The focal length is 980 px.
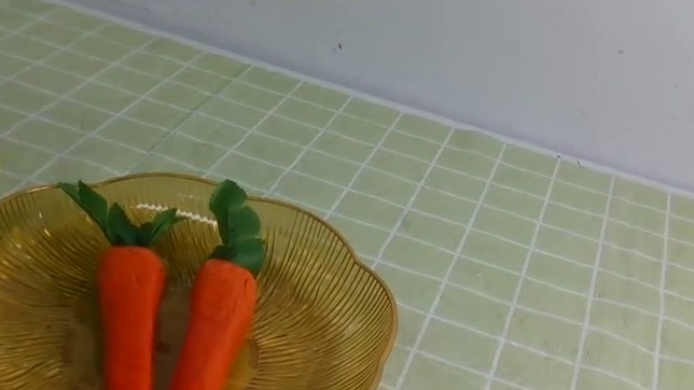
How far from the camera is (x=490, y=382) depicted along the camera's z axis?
57.9 cm

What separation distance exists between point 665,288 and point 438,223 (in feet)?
0.565

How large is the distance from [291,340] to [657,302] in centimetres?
27.9

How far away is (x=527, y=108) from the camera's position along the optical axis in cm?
86.1

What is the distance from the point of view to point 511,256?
707mm

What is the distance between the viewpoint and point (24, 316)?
0.547 metres

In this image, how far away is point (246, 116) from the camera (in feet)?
2.694

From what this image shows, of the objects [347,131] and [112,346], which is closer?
[112,346]

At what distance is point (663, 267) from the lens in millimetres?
733

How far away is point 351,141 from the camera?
816 mm

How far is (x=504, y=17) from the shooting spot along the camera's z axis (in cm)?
82.6

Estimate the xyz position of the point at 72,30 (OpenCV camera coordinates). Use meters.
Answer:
(-0.249, -0.149, 0.901)

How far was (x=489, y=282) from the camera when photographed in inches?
26.49

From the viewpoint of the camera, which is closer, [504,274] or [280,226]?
[280,226]

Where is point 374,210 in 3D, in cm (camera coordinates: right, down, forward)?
(2.0, 1.2, 72.5)

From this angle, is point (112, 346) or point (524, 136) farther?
point (524, 136)

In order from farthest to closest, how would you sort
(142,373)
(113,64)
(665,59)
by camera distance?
(113,64) → (665,59) → (142,373)

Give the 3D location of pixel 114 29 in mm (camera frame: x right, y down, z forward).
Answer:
(-216, -154, 921)

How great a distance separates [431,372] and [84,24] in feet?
1.711

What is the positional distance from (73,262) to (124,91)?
0.891 feet

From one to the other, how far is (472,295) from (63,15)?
50.0cm

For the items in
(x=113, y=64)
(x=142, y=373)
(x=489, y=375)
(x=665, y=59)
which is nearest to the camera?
(x=142, y=373)

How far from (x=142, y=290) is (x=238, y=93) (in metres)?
0.350
